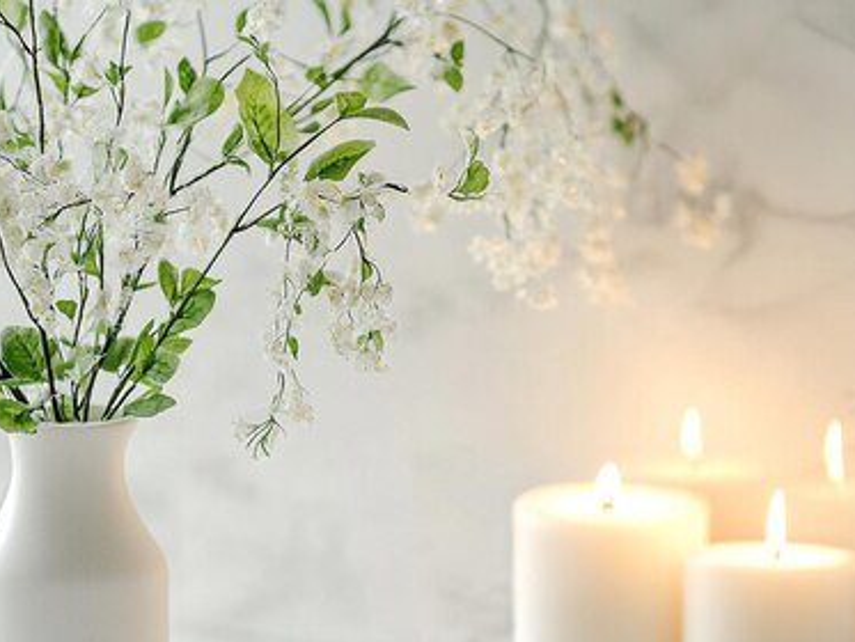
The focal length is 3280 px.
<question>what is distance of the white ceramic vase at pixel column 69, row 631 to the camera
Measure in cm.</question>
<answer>146.8 cm.</answer>
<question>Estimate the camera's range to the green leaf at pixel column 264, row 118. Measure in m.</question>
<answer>It's roughly 1.401 m from the lens.</answer>
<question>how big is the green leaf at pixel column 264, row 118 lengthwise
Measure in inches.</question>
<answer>1.5 in.</answer>
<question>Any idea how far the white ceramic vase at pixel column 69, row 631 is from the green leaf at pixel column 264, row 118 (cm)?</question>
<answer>It's about 24.9 cm.</answer>
